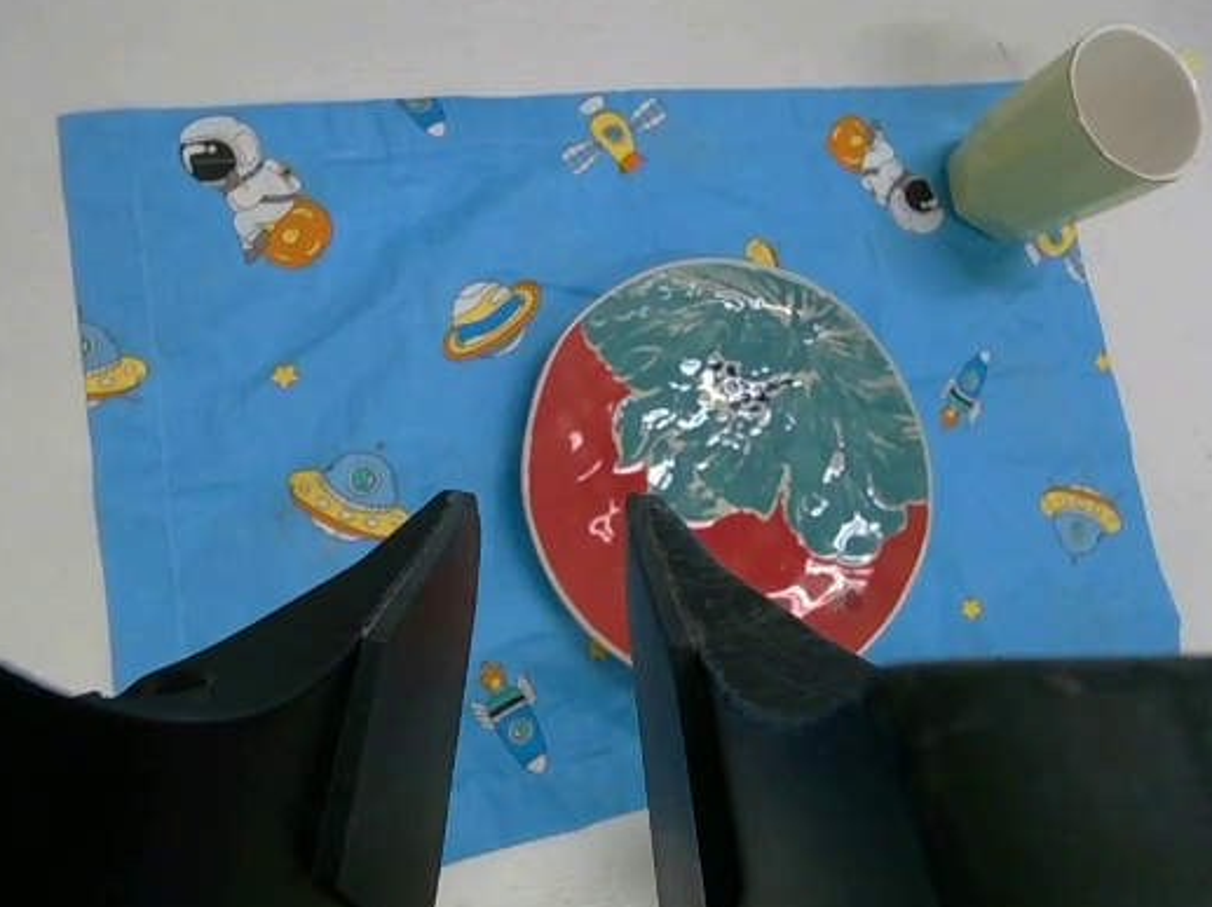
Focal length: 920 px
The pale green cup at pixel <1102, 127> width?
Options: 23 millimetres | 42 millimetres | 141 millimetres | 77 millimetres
77 millimetres
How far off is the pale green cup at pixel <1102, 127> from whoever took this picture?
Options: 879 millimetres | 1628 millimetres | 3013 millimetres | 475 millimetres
475 millimetres
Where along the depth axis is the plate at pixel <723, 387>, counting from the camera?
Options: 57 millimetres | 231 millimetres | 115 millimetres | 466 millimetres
466 millimetres
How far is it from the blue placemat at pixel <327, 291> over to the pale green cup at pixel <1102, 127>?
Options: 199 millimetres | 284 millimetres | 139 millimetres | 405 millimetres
405 millimetres
